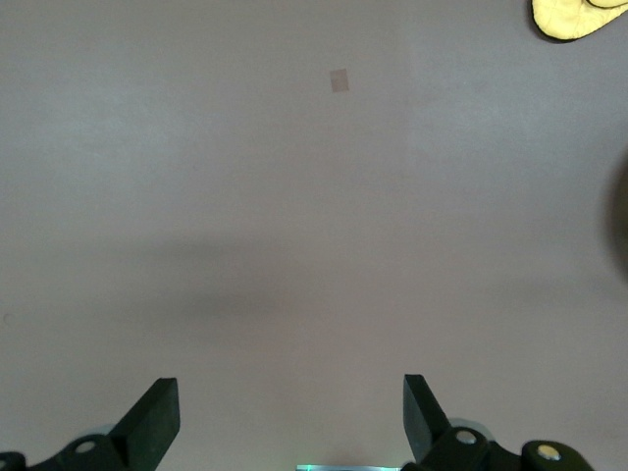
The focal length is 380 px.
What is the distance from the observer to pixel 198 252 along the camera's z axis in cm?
60.4

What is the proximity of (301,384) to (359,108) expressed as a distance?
1.470 feet

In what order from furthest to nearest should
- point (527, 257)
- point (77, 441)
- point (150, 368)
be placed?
1. point (150, 368)
2. point (527, 257)
3. point (77, 441)

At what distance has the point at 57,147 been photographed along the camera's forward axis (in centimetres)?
58.8

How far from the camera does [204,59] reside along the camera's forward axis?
54.6 cm

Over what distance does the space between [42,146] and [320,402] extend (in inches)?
23.91

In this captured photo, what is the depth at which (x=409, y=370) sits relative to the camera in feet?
2.022

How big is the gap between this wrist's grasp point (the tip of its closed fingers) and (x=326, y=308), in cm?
44.5

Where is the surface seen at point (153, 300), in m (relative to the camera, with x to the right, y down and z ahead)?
(-0.270, 0.101, 0.626)

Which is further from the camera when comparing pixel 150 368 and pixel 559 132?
pixel 150 368

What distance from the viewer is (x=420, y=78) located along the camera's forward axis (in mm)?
529

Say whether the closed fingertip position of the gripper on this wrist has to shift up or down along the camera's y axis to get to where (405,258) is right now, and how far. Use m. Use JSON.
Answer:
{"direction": "up", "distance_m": 0.034}

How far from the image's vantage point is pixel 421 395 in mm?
129

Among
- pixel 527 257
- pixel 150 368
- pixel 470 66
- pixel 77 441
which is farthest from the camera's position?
pixel 150 368

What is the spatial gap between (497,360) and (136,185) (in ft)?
2.078

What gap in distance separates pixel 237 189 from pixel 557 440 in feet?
2.165

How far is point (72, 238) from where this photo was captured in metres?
0.616

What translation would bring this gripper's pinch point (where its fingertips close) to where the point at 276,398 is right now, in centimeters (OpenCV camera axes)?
(-5.9, 20.9, 48.1)

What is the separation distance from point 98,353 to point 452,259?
0.613 metres

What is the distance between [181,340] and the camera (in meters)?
0.637

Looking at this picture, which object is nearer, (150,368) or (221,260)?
(221,260)

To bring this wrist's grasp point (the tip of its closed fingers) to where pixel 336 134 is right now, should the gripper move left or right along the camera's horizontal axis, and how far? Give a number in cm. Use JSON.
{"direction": "right", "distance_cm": 3.8}

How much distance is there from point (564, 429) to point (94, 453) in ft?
2.428

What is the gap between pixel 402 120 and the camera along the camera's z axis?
0.541 m

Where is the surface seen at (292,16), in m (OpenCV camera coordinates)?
(-0.034, -0.311, 0.525)

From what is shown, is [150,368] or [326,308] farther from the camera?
[150,368]

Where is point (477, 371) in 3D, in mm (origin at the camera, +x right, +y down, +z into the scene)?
(258, 212, 609)
